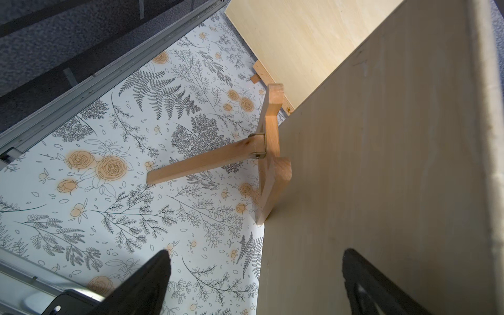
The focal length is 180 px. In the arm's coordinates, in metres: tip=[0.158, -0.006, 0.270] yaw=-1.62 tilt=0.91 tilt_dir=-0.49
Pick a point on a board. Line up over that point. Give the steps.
Board: at (392, 139)
Spot straight below the gripper: (183, 232)
Offset right in the image ~ 0.067 m
Offset up in the image ~ 0.059 m
Image right, in the arm's axes = (cos(yaw), sin(yaw)) = (cos(-1.62), sin(-1.62)) = (-0.049, -0.999)
Image up, in the arm's axes = (-sin(yaw), cos(yaw)) = (0.999, -0.049)
Move = offset right * image right + offset up * image up = 0.067 * (-0.049, -0.999) + 0.059 * (0.999, -0.049) = (0.056, -0.070) m
New position = tip + move = (0.158, -0.006) + (0.056, -0.070) = (0.214, -0.076) m
Length of the move = sqrt(0.056**2 + (-0.070)**2) = 0.090 m
Lined up already (within 0.02 m)? 0.090 >= 0.02, so no
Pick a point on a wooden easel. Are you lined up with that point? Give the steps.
Wooden easel: at (260, 147)
Spot straight below the gripper: (183, 232)
Offset right in the image ~ 0.039 m
Offset up in the image ~ 0.087 m
Image right, in the arm's axes = (cos(yaw), sin(yaw)) = (cos(-1.62), sin(-1.62)) = (-0.049, -0.999)
Image up, in the arm's axes = (-sin(yaw), cos(yaw)) = (0.999, -0.049)
Move = offset right * image right + offset up * image up = 0.039 * (-0.049, -0.999) + 0.087 * (0.999, -0.049) = (0.085, -0.043) m
New position = tip + move = (0.158, -0.006) + (0.085, -0.043) = (0.243, -0.049) m
Length of the move = sqrt(0.085**2 + (-0.043)**2) = 0.095 m
Lined up (within 0.02 m)? 0.095 >= 0.02, so no
